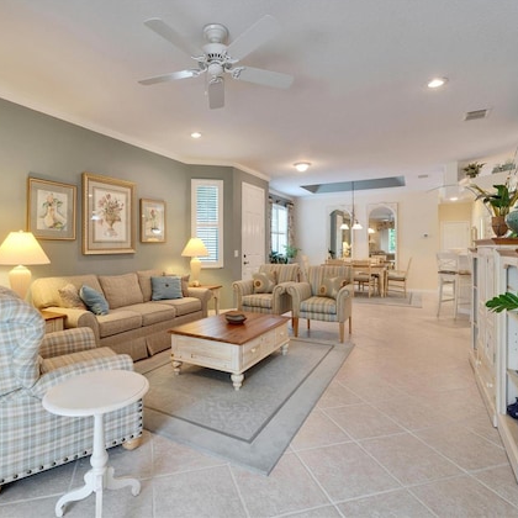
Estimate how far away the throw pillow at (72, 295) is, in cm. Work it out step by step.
Opposite edges: (58, 288), (86, 307)
Real span ≈ 36.2 cm
Span in pixels = sqrt((86 - 58)^2 + (307 - 288)^2) = 34 px
Focal length ≈ 310 px
Distance = focal length * real span / span in pixels = 310 * 36.2 / 34 = 330.1 cm
